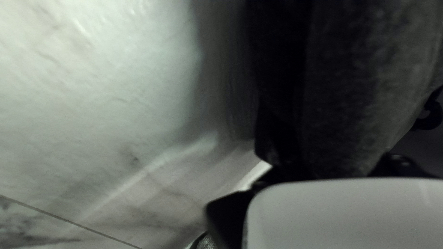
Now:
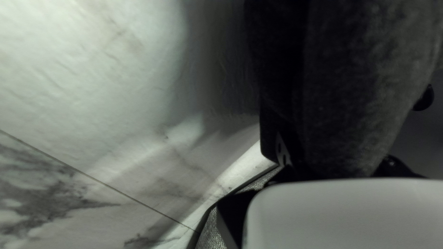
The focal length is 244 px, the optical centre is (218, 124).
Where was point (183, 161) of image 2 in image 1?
[161, 186]
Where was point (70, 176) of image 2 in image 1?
[4, 208]
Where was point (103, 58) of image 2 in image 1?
[35, 58]
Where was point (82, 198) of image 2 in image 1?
[25, 234]
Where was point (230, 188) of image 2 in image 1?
hidden
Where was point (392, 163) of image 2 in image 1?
on the gripper
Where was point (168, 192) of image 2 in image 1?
[143, 222]
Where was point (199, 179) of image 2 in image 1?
[183, 206]
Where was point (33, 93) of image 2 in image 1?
out of view
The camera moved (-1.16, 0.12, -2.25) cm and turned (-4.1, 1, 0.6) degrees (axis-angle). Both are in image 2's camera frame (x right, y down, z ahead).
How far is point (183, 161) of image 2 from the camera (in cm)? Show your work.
In image 1: (161, 186)
Lens distortion: small
Corrected for the turn = (161, 186) rotated by (4.1, -1, -0.6) degrees = (158, 169)
Disparity in x = 158 - 183 = -25 px
Pixels from centre = 158 - 218 = -60 px
Depth = (focal length · move right - pixels from centre · move ahead) / disparity = (244 · (-1.16) - (-60) · (-2.25)) / (-25) = (-283.04 - 135) / (-25) = -418.04 / (-25) = 16.7 cm
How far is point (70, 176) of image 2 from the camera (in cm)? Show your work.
In image 1: (4, 208)
Lens distortion: small
Corrected for the turn = (4, 208) rotated by (4.1, -1, -0.6) degrees = (2, 192)
Disparity in x = 2 - 70 = -68 px
Pixels from centre = 2 - 218 = -216 px
Depth = (focal length · move right - pixels from centre · move ahead) / disparity = (244 · (-1.16) - (-216) · (-2.25)) / (-68) = (-283.04 - 486) / (-68) = -769.04 / (-68) = 11.3 cm
